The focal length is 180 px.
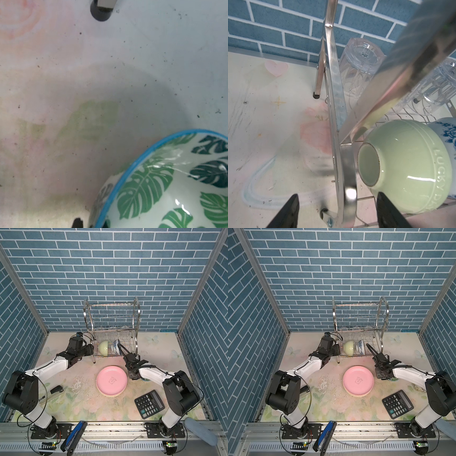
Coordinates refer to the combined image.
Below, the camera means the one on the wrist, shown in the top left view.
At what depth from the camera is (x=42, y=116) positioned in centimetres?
12.2

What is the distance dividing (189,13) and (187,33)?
16 millimetres

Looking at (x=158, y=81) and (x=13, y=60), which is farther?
(x=158, y=81)

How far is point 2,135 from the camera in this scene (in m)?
0.112

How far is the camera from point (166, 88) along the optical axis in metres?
0.156

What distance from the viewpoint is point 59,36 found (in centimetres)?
12.8

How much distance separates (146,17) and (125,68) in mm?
42

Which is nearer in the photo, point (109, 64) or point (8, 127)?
point (8, 127)

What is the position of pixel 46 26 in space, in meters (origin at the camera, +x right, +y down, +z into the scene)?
(-0.048, -0.058, 0.125)

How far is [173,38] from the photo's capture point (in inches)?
6.28

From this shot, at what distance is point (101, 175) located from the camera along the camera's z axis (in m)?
0.135

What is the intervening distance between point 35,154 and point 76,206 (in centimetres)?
4.8

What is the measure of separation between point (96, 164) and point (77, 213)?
37 millimetres

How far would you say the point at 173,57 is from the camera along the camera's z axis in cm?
15.9

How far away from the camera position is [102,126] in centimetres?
13.6

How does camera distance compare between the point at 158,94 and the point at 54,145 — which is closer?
the point at 54,145

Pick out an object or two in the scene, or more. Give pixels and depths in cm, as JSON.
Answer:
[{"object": "leaf bowl", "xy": [185, 206], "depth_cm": 13.8}]

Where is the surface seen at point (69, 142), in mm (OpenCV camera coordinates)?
(-33, 20, 128)
